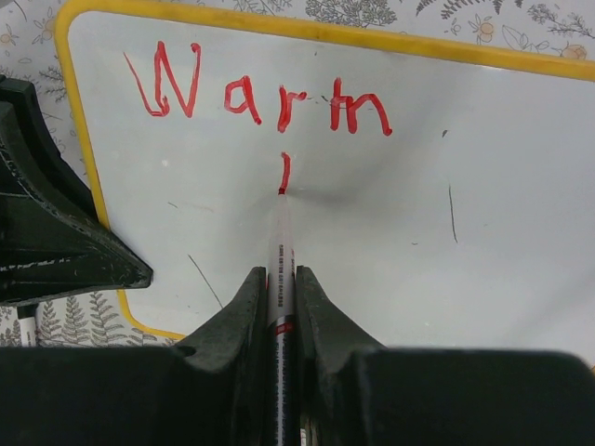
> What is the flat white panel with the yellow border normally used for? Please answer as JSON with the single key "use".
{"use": "writing and drawing things that can be wiped off"}
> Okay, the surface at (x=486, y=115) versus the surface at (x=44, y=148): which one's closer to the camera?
the surface at (x=486, y=115)
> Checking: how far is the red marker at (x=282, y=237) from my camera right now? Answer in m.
approximately 0.15 meters
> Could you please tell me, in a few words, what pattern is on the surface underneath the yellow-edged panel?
Leaves and flowers
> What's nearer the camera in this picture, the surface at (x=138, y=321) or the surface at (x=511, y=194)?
the surface at (x=511, y=194)
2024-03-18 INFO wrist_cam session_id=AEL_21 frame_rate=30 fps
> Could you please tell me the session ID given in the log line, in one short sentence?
The session ID is AEL_21.
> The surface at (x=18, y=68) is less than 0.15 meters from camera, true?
no
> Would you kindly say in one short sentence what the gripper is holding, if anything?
The gripper is holding a slim marker with a red tip.
